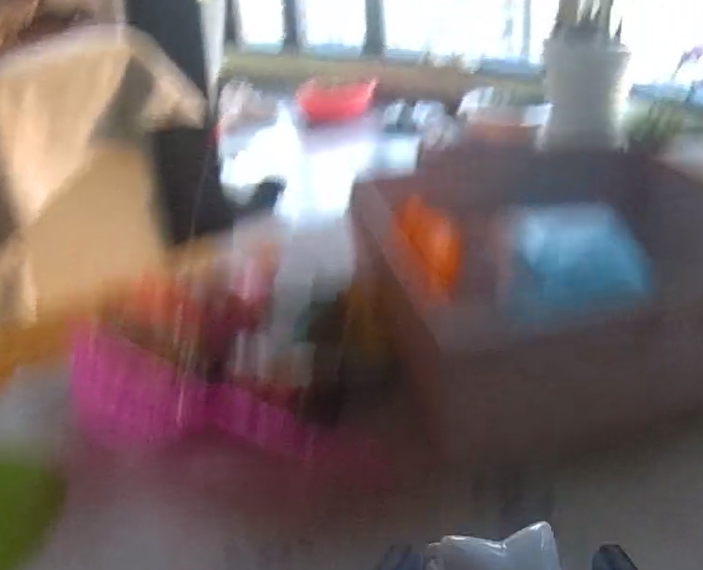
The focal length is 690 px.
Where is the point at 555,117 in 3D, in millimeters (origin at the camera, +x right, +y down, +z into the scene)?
(623, -547, 2091)

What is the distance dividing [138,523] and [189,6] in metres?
1.373

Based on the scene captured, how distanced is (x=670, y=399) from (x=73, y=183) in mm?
809

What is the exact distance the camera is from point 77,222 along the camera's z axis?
89.1cm

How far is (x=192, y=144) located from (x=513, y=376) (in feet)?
2.592

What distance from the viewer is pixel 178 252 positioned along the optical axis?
3.374 feet

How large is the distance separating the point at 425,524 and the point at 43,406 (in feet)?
0.726

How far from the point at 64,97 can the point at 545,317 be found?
783mm

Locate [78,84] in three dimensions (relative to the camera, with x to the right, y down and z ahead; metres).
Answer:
(-0.366, -0.269, 0.836)

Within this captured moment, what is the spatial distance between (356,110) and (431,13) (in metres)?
0.581

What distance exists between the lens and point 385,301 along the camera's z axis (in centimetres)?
32.6

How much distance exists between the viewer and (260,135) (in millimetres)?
2891

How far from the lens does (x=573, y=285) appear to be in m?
0.317

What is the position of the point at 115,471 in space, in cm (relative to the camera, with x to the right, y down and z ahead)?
(-11.1, 8.0, 29.5)

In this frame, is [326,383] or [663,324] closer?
[663,324]

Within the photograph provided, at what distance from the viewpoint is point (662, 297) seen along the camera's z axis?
25.0cm

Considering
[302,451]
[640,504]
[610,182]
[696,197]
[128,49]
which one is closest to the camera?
[640,504]

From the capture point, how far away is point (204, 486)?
279 mm

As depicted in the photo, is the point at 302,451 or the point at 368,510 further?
the point at 302,451

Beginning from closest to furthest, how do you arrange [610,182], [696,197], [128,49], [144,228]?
1. [696,197]
2. [610,182]
3. [128,49]
4. [144,228]

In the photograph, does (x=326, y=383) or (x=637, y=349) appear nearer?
(x=637, y=349)

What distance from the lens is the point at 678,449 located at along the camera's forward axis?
0.849 feet

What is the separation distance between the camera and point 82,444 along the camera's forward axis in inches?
12.38
